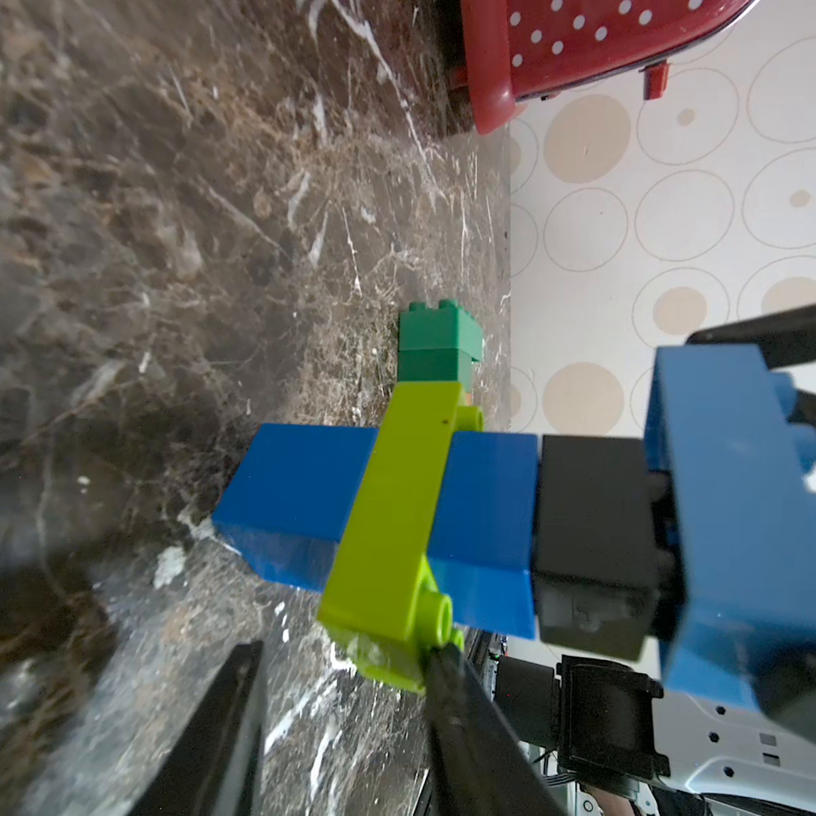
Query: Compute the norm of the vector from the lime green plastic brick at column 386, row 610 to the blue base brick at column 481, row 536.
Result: Approximately 0.9in.
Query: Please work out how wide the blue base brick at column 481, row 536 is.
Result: I'd say 0.8in.
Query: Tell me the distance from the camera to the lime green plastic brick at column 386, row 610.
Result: Its depth is about 3.4in.
